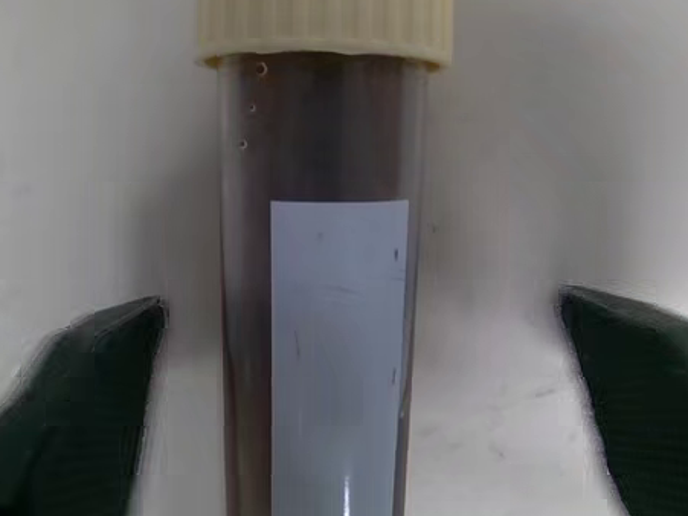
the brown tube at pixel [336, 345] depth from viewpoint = 77 mm
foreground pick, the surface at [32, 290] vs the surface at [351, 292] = the surface at [351, 292]
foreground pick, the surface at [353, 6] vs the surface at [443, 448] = the surface at [353, 6]
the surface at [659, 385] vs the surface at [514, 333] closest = the surface at [659, 385]
